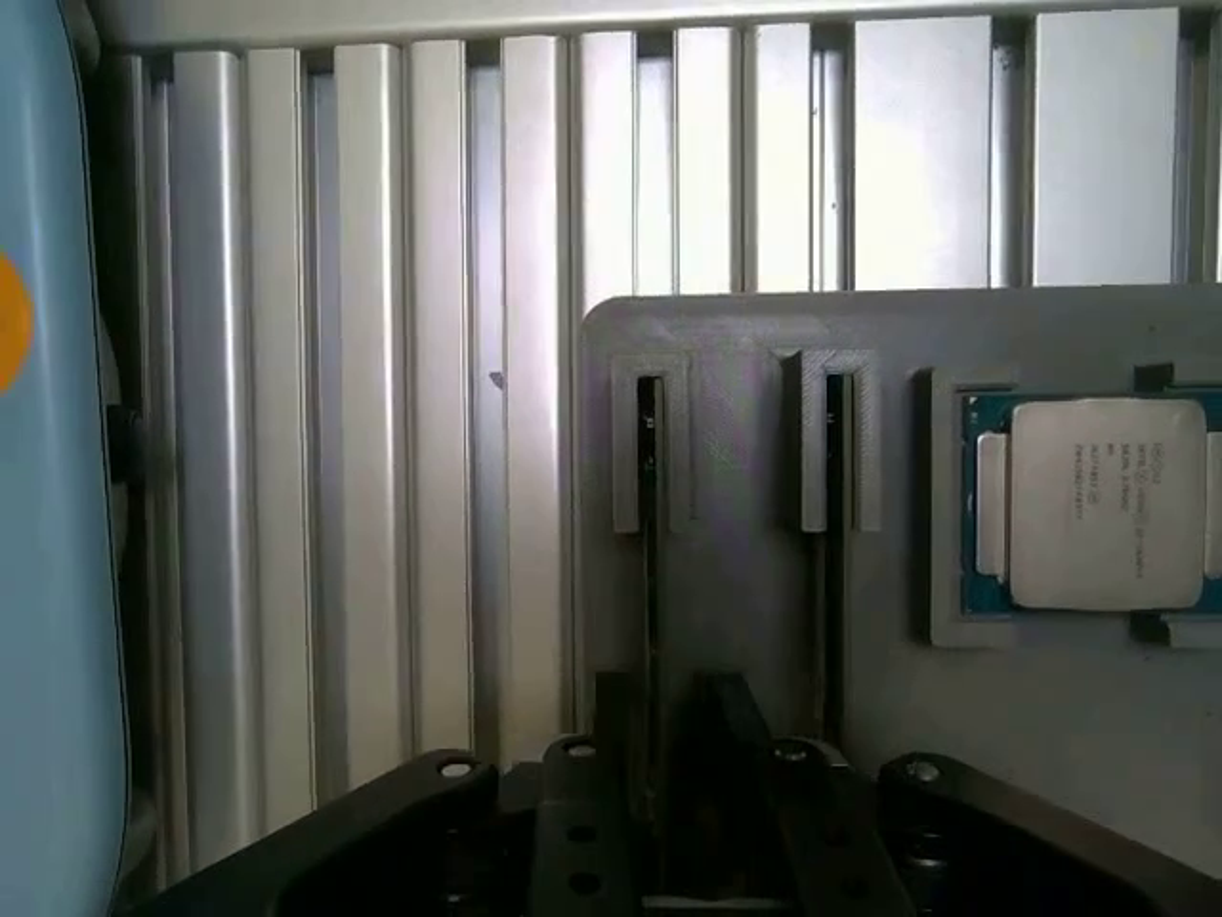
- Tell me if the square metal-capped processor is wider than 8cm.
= No.
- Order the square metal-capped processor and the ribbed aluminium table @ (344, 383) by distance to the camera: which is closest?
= square metal-capped processor
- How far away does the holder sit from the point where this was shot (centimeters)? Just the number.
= 16.6
